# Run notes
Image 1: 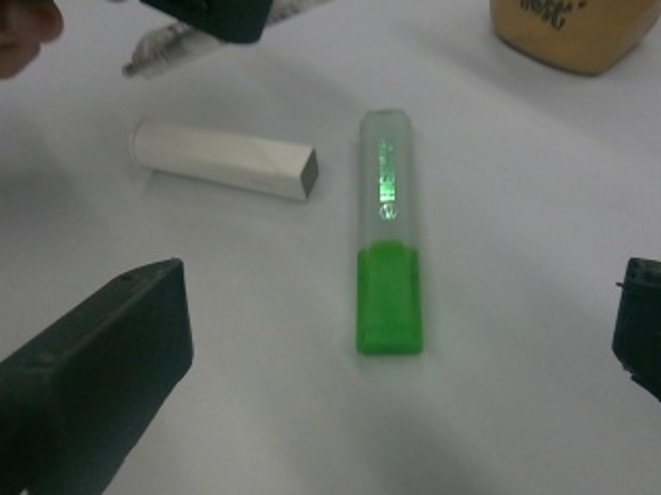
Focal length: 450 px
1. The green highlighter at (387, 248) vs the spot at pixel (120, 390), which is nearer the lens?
spot at pixel (120, 390)
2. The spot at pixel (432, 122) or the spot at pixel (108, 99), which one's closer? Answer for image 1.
spot at pixel (432, 122)
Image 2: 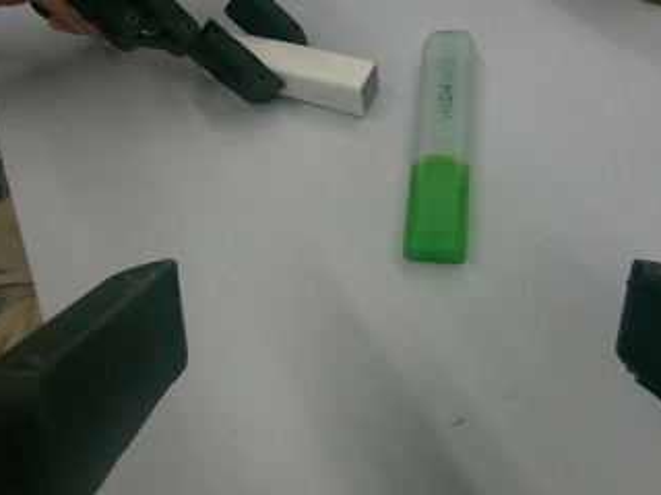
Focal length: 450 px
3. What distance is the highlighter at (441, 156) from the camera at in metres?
0.179
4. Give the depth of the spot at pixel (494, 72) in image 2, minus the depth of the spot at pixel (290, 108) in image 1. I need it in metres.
-0.039
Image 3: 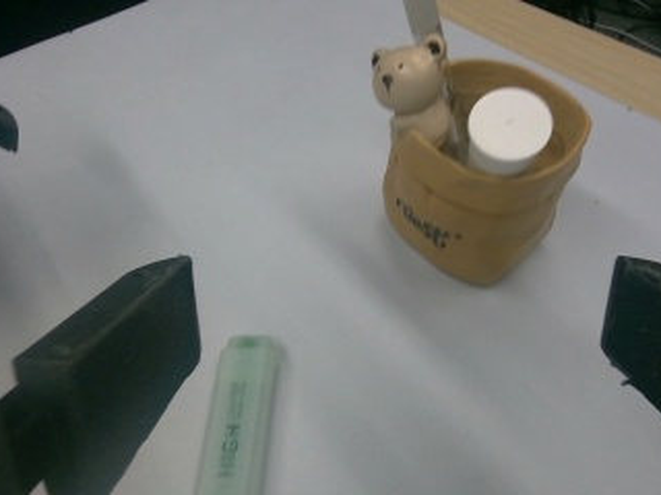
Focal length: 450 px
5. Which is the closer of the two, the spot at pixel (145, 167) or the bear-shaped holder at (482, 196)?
bear-shaped holder at (482, 196)
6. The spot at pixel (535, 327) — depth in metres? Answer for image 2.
0.154
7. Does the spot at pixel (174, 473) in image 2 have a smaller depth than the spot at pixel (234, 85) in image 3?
Yes
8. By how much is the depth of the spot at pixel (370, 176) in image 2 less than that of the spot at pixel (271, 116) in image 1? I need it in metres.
0.051
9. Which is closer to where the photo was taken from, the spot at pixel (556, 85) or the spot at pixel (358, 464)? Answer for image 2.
spot at pixel (358, 464)
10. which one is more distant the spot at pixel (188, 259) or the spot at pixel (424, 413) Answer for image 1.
spot at pixel (188, 259)
